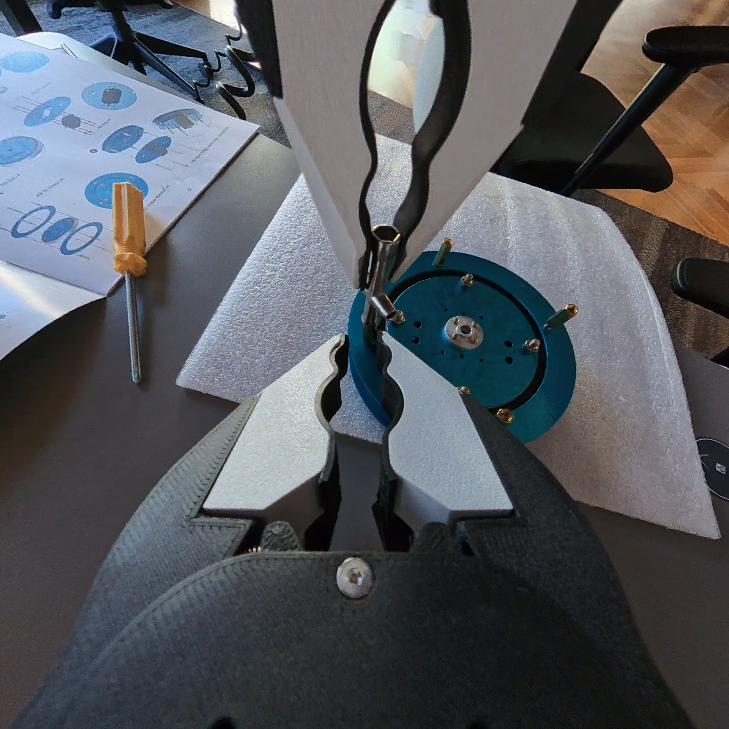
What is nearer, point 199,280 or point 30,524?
point 30,524

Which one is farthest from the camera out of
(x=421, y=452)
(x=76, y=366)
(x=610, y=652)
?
(x=76, y=366)

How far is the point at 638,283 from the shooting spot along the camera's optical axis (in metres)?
0.229

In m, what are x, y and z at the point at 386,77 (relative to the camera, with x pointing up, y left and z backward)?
(1.736, -0.134, -1.849)

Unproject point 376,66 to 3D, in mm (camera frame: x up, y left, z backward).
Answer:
(1847, -74, -1897)

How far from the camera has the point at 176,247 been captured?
20.8cm

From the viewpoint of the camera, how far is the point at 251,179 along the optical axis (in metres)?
0.247

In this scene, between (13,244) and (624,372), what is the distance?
1.277 feet

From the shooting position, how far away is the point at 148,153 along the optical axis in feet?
0.802

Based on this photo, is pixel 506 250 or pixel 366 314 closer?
pixel 366 314

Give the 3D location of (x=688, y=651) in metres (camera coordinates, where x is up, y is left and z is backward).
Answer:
(-0.123, -0.139, -0.131)

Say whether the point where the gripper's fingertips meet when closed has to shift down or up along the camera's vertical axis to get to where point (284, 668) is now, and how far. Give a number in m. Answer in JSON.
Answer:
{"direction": "down", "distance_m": 0.055}

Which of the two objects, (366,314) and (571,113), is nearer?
(366,314)

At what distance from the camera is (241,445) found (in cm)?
7.9

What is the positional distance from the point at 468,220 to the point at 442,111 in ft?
0.583

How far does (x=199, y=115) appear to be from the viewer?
274mm

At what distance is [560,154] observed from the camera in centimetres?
77.2

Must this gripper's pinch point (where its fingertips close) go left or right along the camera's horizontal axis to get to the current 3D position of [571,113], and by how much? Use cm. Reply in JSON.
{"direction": "right", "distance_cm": 59.0}

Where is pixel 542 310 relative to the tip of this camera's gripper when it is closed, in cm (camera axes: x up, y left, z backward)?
(1.6, -10.2, -2.3)

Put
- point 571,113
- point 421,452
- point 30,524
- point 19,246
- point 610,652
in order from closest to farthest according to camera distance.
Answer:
point 610,652
point 421,452
point 30,524
point 19,246
point 571,113

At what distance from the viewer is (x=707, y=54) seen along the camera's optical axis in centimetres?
52.0

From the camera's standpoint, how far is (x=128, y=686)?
40mm

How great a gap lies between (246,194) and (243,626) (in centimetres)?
26.9

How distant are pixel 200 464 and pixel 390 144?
1.070 feet

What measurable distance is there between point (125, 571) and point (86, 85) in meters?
0.403

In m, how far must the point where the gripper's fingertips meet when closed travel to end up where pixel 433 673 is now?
0.125

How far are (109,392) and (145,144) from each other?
218 millimetres
